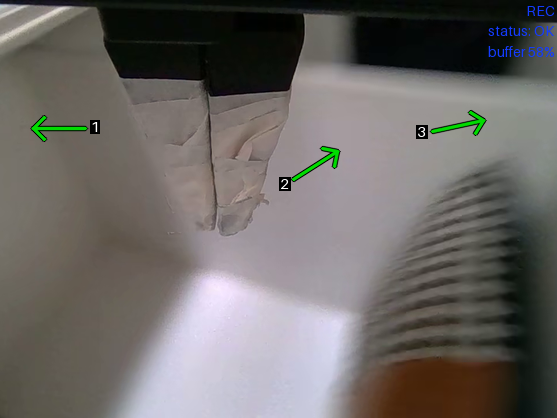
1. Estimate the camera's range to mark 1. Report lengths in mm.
659
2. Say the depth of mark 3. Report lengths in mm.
369
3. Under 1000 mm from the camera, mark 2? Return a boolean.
true
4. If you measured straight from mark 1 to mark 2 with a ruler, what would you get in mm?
565
